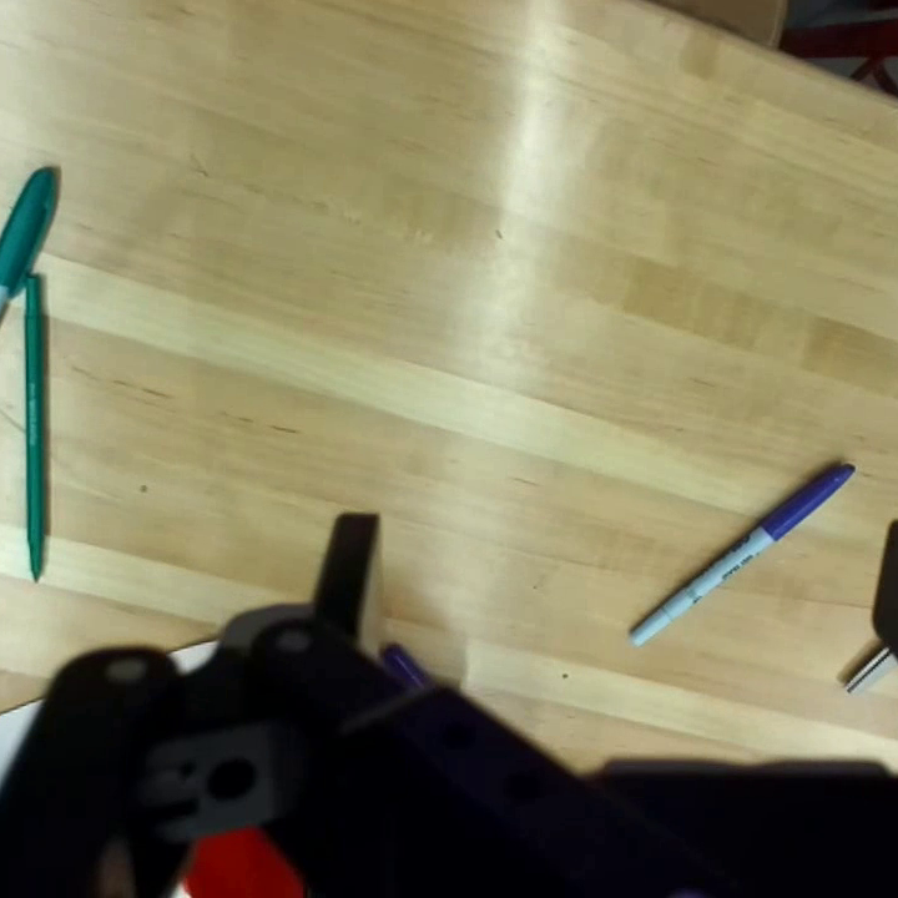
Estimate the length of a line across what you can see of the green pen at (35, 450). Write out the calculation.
True span ≈ 14.4 cm
Endpoints: (33, 274), (37, 580)
Span in pixels = √((37 - 33)² + (580 - 274)²) = 306 px
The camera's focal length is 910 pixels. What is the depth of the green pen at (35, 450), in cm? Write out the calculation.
Depth = focal length · true span / span in pixels = 910 · 14.4 / 306 = 42.8 cm
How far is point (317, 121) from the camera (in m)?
0.387
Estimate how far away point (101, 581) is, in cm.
44.6
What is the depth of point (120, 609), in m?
0.452
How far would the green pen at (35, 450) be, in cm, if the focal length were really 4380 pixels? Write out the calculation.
Depth = focal length · true span / span in pixels = 4380 · 14.4 / 306 = 206.1 cm
